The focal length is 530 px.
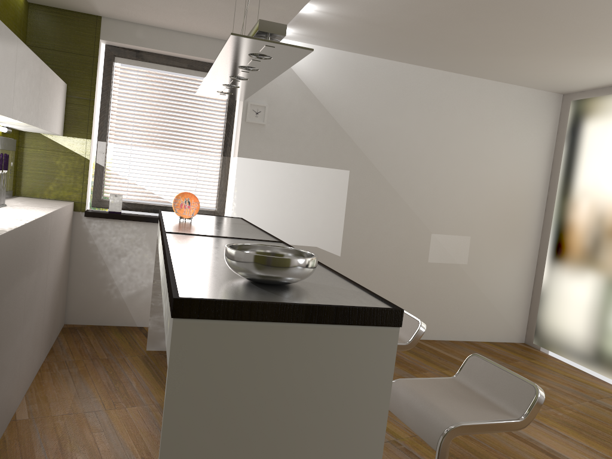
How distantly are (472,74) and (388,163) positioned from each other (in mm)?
1235

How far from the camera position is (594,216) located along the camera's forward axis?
5.14 meters

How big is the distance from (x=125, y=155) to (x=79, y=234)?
2.71ft

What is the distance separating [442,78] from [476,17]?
162cm

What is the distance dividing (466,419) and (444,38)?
3.32m

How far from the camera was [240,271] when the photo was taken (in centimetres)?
166

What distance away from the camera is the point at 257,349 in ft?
4.76

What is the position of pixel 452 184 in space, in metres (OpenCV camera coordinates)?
(1.51, -0.46, 5.46)

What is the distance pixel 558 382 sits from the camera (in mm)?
4668

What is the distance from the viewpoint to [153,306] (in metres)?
4.22

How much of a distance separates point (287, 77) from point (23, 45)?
241cm

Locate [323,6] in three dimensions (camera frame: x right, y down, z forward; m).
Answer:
(0.13, -1.61, 3.82)

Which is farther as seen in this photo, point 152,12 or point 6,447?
point 152,12

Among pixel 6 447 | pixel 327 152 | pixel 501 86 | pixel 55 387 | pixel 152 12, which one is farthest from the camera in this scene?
pixel 501 86

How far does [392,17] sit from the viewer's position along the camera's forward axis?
3887 mm

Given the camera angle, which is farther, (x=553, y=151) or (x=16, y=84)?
(x=553, y=151)

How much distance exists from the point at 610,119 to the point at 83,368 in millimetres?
5080

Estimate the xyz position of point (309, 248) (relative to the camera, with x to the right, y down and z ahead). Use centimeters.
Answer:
(3, 18, 510)

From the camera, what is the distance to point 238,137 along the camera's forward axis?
15.9 feet

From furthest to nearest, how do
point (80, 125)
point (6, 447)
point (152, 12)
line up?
point (80, 125)
point (152, 12)
point (6, 447)

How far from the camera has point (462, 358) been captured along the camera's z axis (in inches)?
199

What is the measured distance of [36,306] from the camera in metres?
3.33

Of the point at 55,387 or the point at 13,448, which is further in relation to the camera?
the point at 55,387
